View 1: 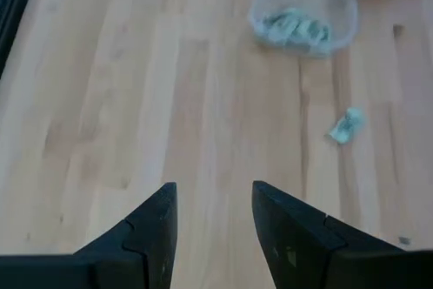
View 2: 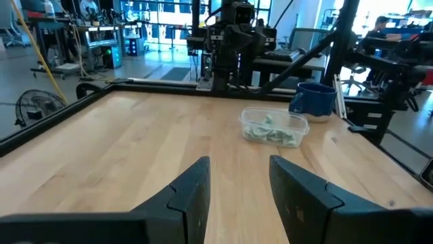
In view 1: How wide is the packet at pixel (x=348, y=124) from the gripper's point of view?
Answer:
~2.7 centimeters
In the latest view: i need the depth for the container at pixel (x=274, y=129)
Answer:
~45.8 centimeters
